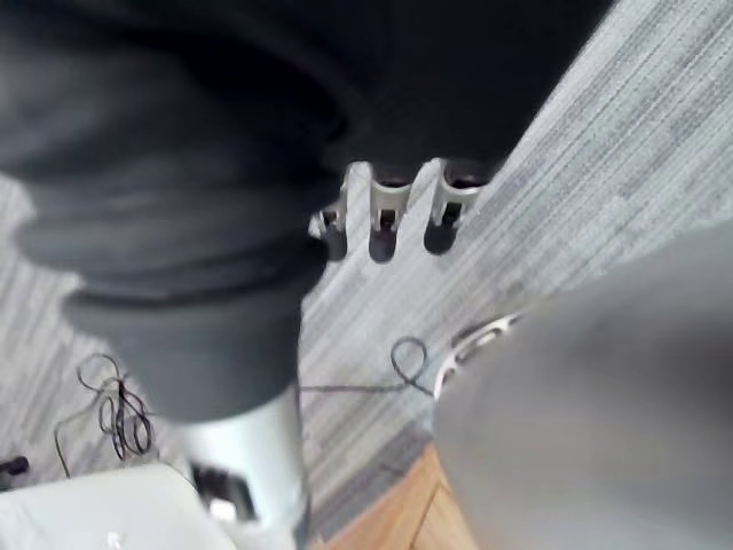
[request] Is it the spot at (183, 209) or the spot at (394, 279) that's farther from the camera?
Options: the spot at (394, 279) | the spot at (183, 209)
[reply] the spot at (394, 279)
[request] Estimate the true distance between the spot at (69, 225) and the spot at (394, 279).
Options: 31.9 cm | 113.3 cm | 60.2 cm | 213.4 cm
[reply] 60.2 cm
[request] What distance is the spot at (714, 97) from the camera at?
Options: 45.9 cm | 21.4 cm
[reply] 45.9 cm
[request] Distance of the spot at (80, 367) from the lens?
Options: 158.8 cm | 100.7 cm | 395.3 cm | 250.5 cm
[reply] 100.7 cm
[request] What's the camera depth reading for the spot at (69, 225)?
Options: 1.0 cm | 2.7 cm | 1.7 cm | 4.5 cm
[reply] 4.5 cm
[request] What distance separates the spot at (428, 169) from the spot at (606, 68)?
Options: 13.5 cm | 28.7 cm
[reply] 28.7 cm
